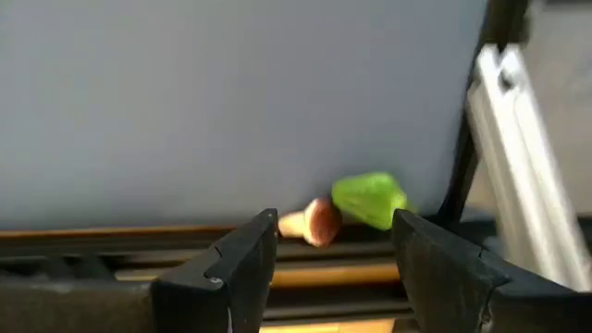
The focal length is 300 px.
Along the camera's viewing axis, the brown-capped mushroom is 16.6 cm out.
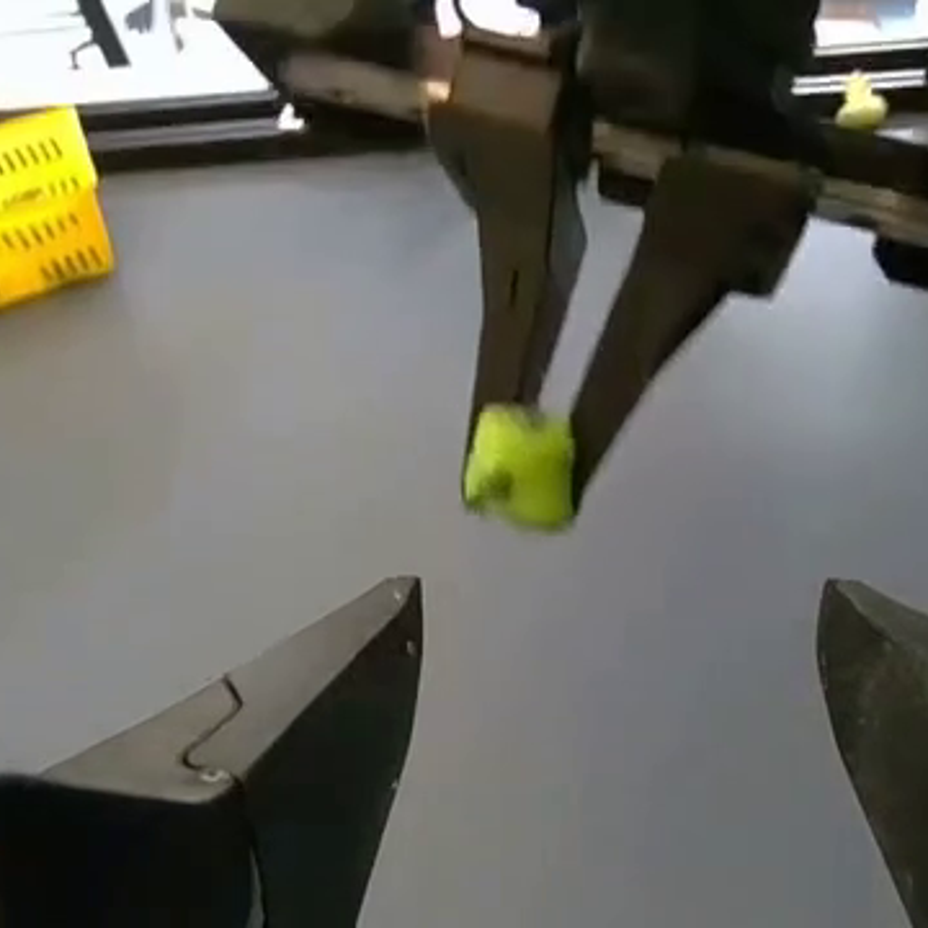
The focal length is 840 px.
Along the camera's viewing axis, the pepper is 16.5 cm out.
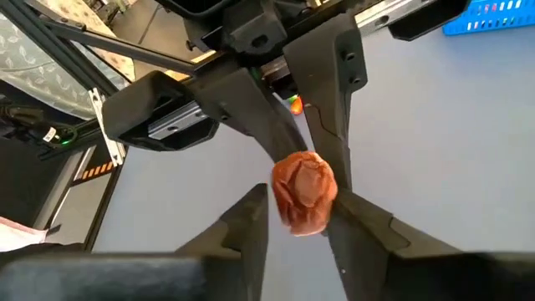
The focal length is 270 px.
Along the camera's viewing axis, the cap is 9.2 cm out.
